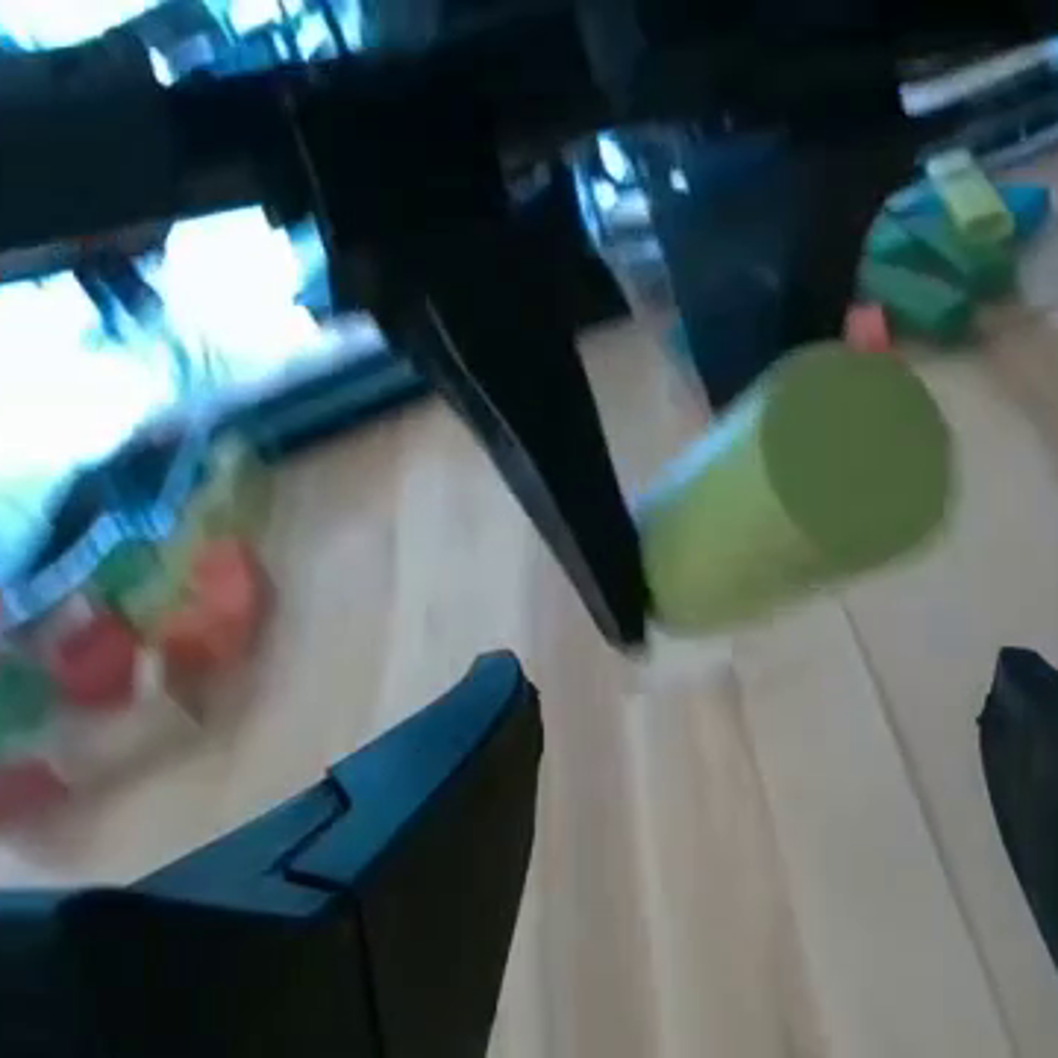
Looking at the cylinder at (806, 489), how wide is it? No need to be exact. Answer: 3 cm
